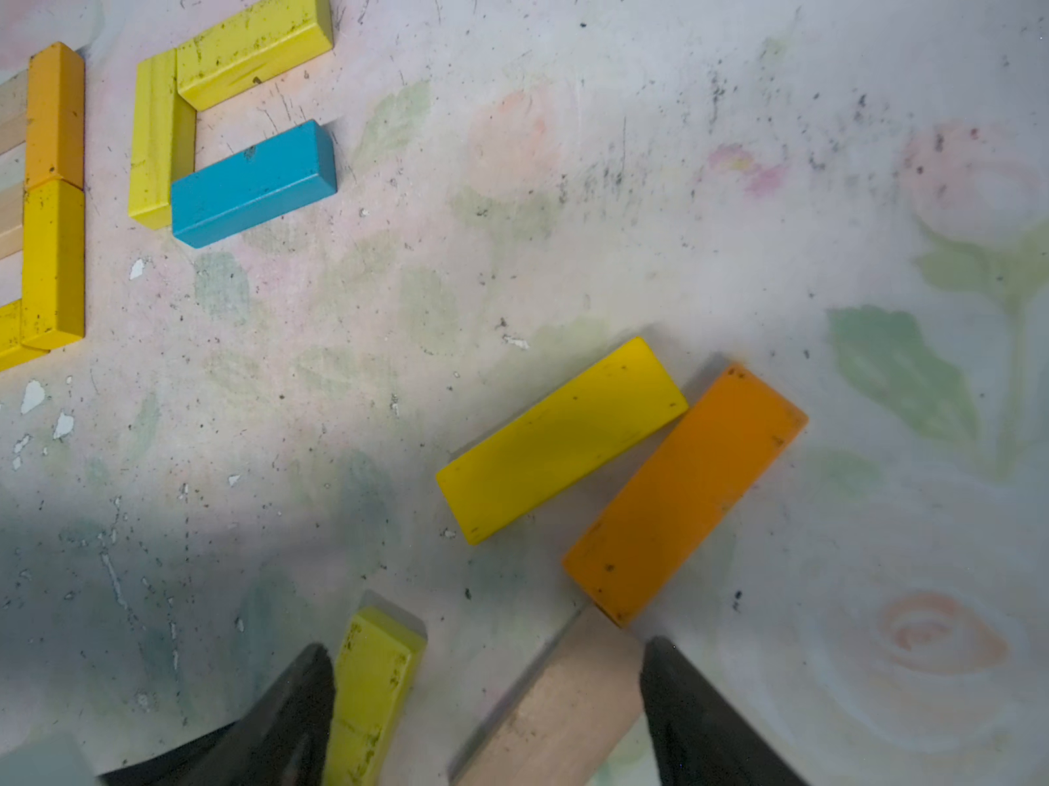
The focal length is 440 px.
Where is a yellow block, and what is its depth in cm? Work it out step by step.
Position in the image: (621, 399)
Opposite edges: (451, 508), (666, 371)
Apparent size = sqrt((666 - 451)**2 + (508 - 371)**2) = 255 px
Actual size ~ 9.1 cm
Distance from the camera = focal length * actual size / apparent size = 440 * 9.1 / 255 = 15.7 cm
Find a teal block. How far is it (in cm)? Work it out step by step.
Position in the image: (276, 175)
Opposite edges: (172, 221), (333, 152)
Apparent size = sqrt((333 - 172)**2 + (221 - 152)**2) = 175 px
Actual size ~ 9.4 cm
Distance from the camera = focal length * actual size / apparent size = 440 * 9.4 / 175 = 23.6 cm
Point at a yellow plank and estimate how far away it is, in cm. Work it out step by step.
Position in the image: (162, 154)
Opposite edges: (132, 137), (194, 141)
Apparent size = sqrt((194 - 132)**2 + (141 - 137)**2) = 62 px
Actual size ~ 3.3 cm
Distance from the camera = focal length * actual size / apparent size = 440 * 3.3 / 62 = 23.4 cm
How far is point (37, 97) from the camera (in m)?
0.28
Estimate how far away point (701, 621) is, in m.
0.15
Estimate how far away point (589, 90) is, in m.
0.19
